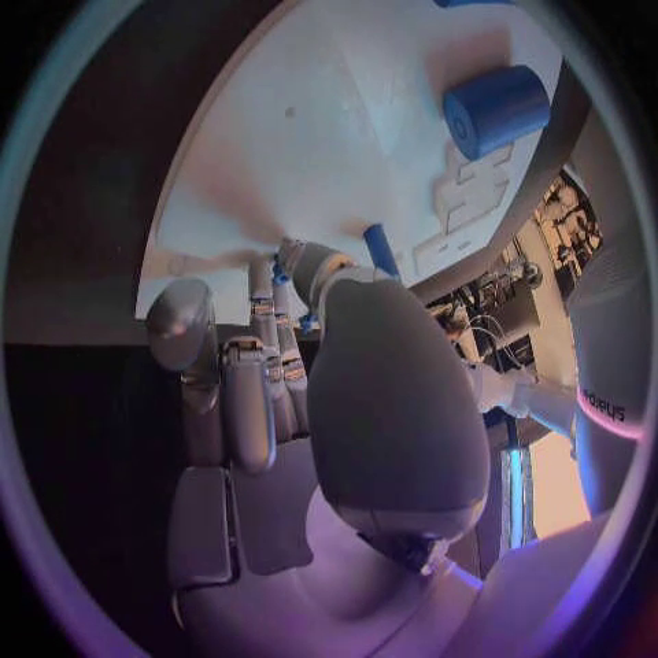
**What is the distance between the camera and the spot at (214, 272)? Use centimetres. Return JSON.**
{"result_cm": 12.7}

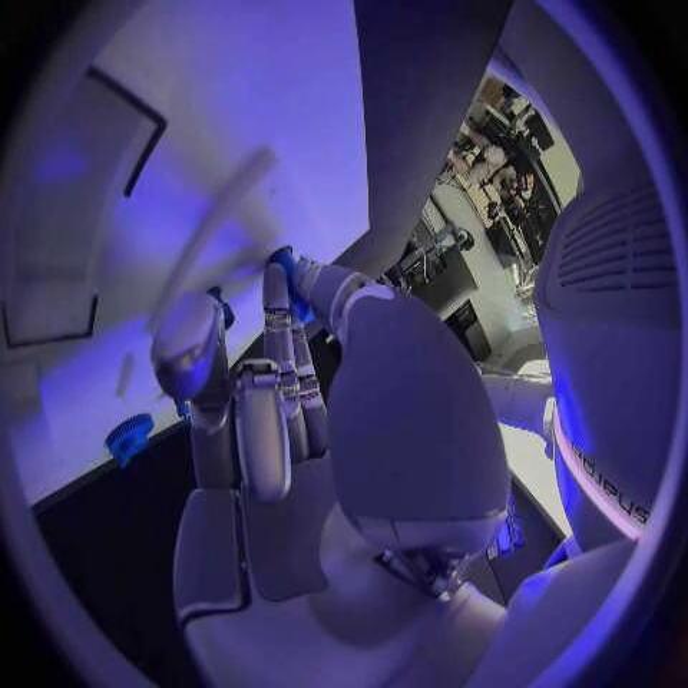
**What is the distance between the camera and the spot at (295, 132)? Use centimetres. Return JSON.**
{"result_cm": 6.3}

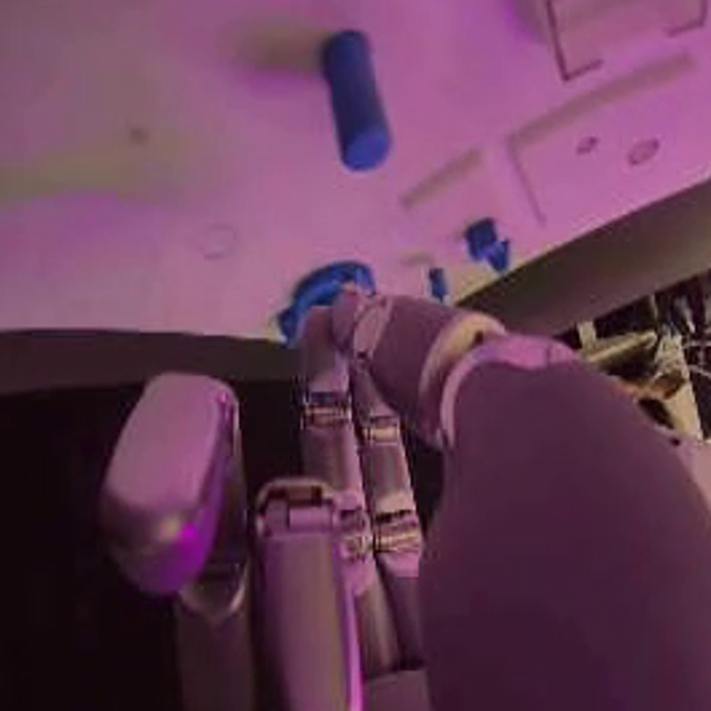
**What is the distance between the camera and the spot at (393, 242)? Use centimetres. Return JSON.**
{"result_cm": 24.5}

